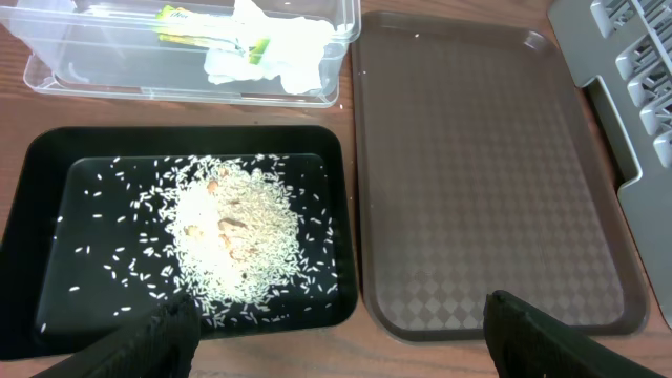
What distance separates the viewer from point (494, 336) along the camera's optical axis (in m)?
0.090

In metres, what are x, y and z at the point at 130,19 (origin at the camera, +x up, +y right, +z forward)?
(0.142, -0.173, 0.281)

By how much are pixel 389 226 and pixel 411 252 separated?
3.4cm

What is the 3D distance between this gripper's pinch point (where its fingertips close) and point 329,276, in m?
0.230

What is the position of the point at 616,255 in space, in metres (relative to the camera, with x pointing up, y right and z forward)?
(-0.073, 0.307, 0.372)

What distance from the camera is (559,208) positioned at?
15.26 inches

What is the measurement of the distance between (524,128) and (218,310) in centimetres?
40.6

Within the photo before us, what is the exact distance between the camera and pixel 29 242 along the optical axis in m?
0.278

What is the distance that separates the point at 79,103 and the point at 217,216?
0.200 m

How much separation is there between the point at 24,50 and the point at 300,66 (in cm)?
30.7

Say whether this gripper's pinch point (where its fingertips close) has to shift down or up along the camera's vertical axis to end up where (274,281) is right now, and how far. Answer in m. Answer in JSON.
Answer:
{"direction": "down", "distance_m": 0.050}

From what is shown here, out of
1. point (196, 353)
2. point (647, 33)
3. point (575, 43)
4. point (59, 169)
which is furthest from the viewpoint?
point (575, 43)

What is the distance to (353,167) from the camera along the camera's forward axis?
1.217ft

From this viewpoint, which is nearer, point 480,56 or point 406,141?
point 406,141

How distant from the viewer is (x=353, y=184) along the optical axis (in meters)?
0.362

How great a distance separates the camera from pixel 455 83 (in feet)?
1.441

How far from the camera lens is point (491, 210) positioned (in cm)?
37.3

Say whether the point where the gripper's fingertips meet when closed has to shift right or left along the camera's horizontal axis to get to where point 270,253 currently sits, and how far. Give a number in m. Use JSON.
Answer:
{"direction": "left", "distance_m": 0.063}

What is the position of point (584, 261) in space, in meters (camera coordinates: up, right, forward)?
(-0.078, 0.266, 0.365)

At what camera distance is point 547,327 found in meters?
0.070

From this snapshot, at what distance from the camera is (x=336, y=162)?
1.118 ft

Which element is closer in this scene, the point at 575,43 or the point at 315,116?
the point at 315,116

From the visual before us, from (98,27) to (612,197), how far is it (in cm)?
55.7

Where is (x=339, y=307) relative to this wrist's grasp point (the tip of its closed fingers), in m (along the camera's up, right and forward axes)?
(-0.073, 0.002, 0.215)

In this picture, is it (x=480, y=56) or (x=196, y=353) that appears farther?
(x=480, y=56)

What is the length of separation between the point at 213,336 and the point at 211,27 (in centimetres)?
26.2

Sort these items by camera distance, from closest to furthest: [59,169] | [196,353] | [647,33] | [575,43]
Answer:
[196,353] → [59,169] → [647,33] → [575,43]
